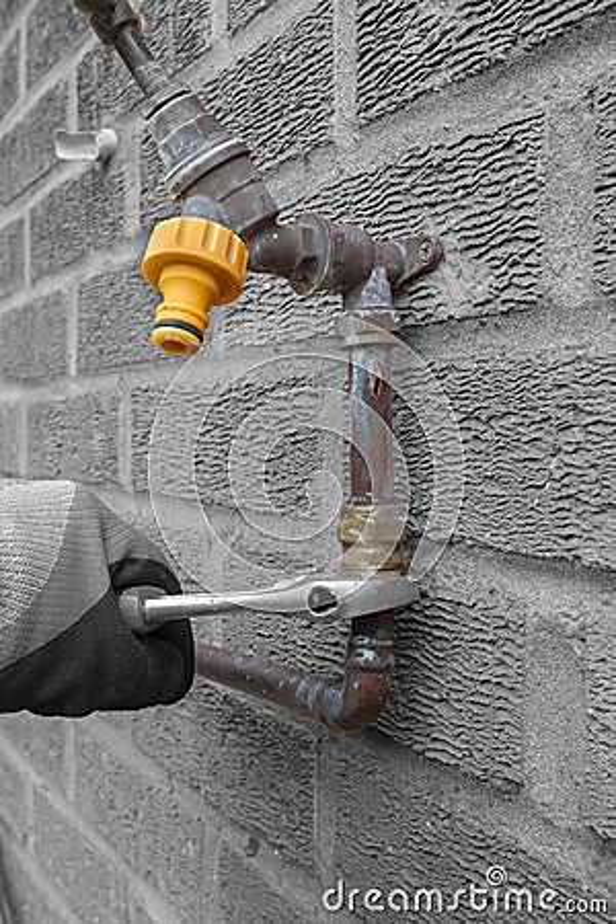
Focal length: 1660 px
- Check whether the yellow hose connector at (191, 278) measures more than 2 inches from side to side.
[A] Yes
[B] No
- B
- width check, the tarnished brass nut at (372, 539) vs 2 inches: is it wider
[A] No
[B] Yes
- A
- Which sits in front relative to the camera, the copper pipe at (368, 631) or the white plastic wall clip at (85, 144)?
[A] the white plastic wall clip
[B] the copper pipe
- B
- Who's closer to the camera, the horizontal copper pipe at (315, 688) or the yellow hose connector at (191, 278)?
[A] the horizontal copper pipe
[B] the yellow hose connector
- B
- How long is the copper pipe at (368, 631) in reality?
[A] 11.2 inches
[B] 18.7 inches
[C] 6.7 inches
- C
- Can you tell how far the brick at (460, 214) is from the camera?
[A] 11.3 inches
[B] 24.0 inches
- B
